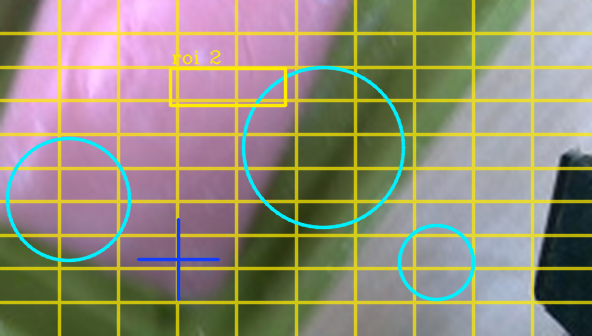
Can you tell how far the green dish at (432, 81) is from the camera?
13.0 centimeters

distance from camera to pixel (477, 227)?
17.0 centimeters

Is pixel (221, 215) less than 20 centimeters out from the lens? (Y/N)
Y

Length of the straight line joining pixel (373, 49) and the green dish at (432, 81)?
2.3 centimeters

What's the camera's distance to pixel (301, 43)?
11.7 centimeters

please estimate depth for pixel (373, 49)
14.9 centimeters

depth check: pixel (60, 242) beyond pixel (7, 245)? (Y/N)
N

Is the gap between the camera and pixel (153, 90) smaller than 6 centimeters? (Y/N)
N

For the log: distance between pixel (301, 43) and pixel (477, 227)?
7.8 centimeters

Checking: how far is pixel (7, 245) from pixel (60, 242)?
3.6 centimeters

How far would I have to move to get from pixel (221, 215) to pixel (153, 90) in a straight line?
2.7 centimeters

